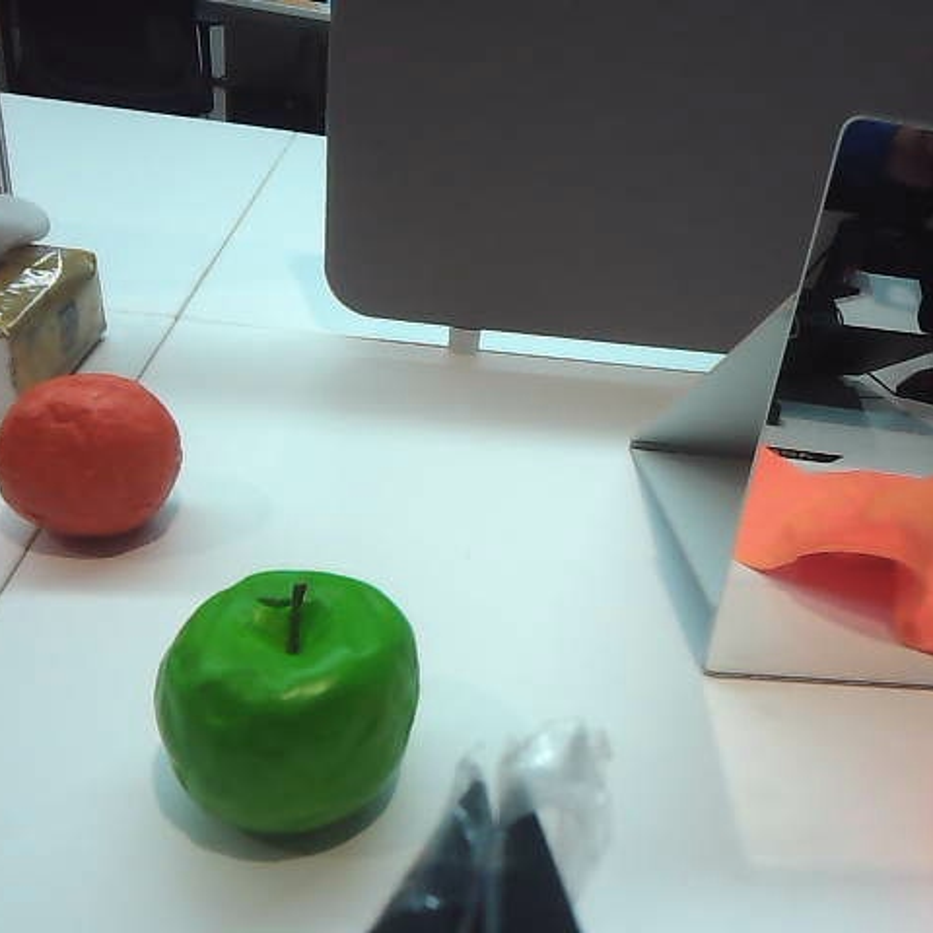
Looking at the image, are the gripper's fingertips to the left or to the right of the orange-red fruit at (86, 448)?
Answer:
right
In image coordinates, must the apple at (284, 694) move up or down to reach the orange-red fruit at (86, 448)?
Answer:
up
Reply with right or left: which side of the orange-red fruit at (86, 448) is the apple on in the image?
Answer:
right
